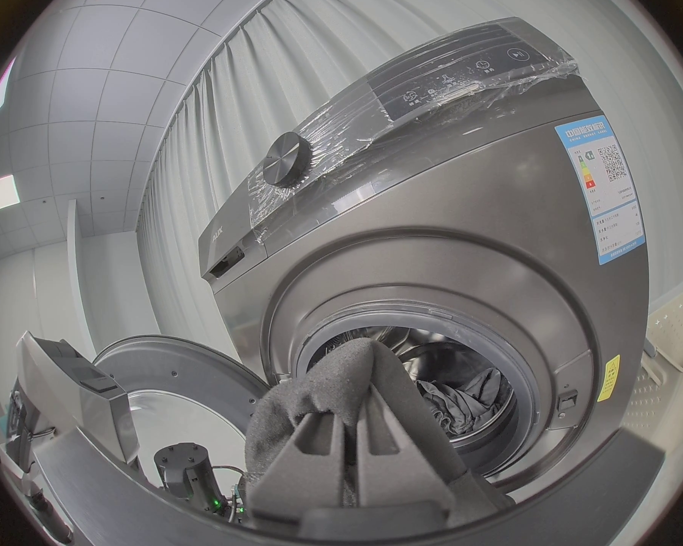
the camera and the spot at pixel (229, 366) more than 10 cm apart? Return a boolean. true
Find the distance between the spot at pixel (286, 241) and the camera. Use cm. 21.8 cm
Which lies at the greater depth: the spot at pixel (527, 232) or the spot at pixel (284, 211)? the spot at pixel (284, 211)
